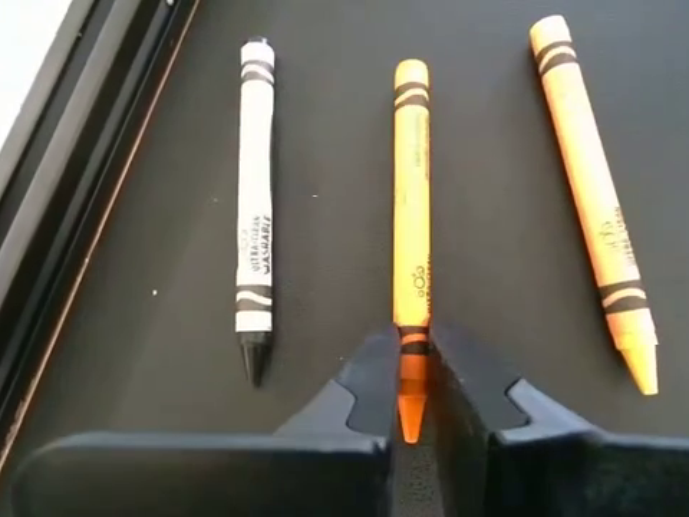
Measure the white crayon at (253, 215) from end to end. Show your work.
True span ≈ 9.0 cm
Opposite edges: (253, 385), (255, 38)
Apparent span = √((255 - 253)² + (385 - 38)²) = 347 px
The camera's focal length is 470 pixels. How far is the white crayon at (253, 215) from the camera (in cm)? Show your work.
Depth = focal length × true span / apparent span = 470 × 9.0 / 347 = 12.2 cm
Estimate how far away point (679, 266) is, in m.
0.103
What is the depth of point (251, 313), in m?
0.109
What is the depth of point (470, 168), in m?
0.116
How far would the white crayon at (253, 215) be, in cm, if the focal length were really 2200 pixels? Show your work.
Depth = focal length × true span / apparent span = 2200 × 9.0 / 347 = 57.1 cm
